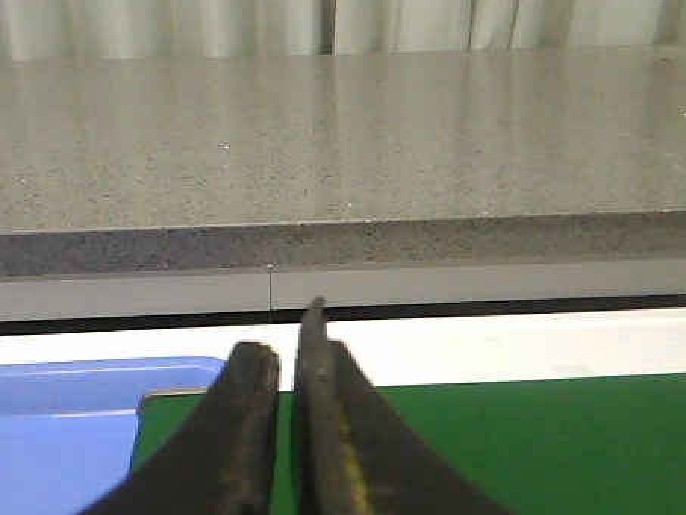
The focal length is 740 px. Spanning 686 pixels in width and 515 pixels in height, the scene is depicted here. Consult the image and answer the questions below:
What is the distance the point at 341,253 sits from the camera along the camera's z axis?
0.61 metres

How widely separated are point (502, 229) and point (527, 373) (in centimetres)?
11.5

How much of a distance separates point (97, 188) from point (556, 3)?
820mm

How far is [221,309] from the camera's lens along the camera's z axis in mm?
632

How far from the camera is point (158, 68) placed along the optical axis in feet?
3.59

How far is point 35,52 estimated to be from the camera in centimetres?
110.5

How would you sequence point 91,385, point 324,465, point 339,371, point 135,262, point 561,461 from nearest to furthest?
point 324,465 → point 339,371 → point 561,461 → point 91,385 → point 135,262

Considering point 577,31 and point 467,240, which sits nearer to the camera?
point 467,240

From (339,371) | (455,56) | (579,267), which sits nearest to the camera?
(339,371)

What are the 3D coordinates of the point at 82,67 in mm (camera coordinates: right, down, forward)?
(-401, -292, 1109)

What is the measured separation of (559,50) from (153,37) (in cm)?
63.1

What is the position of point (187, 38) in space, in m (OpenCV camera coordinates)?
(-0.243, -0.341, 1.130)

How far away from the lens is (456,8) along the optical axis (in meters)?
1.12

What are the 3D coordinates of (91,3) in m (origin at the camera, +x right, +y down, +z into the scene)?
(-0.379, -0.382, 1.083)

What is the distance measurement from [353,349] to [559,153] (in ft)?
0.99

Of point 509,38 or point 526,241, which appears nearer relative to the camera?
point 526,241

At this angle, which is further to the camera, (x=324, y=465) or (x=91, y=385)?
(x=91, y=385)

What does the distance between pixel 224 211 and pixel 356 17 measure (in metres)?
0.62

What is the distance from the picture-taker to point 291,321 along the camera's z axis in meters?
0.64

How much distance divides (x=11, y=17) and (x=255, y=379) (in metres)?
1.14

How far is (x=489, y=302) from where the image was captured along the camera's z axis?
0.65 m

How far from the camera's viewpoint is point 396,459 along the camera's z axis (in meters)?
0.08

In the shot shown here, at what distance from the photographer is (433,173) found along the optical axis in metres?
0.70
